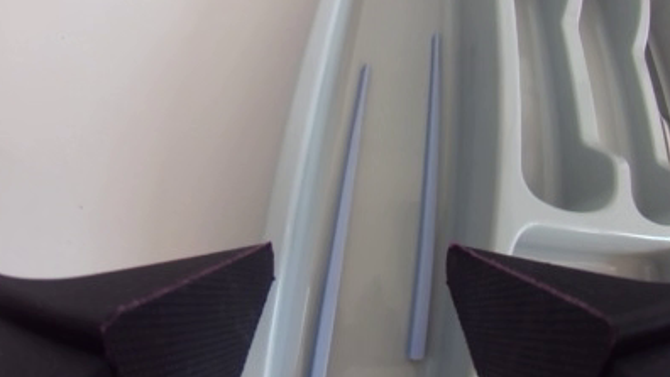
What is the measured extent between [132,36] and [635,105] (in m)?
0.327

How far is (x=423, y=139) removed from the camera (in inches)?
7.58

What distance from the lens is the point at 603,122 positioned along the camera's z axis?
20.0 cm

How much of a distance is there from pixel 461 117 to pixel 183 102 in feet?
0.480

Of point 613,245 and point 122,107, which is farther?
point 122,107

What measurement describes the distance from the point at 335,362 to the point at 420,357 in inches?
1.47

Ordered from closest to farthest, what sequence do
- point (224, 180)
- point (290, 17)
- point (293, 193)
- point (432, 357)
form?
point (293, 193), point (432, 357), point (224, 180), point (290, 17)

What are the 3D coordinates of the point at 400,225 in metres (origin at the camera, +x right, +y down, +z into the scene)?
(0.030, 0.018, 0.179)

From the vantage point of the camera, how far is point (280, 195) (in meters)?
0.134

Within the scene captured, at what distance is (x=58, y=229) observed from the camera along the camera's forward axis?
16.6 cm

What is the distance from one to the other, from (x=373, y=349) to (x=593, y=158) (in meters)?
0.140

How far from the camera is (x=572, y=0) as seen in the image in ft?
0.621

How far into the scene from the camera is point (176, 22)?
0.206m

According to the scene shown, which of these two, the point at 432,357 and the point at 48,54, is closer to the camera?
the point at 432,357

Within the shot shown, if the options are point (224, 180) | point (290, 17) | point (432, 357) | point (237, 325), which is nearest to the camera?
point (237, 325)

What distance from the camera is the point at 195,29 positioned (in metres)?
0.205

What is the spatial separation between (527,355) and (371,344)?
10.4 cm

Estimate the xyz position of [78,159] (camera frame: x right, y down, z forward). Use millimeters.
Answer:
(-142, -12, 178)

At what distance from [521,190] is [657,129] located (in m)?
0.142

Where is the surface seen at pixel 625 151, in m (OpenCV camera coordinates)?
(0.184, -0.020, 0.194)

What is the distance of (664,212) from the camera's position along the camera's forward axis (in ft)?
0.514

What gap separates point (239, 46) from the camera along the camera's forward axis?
203mm

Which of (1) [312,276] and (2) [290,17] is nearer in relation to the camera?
(1) [312,276]
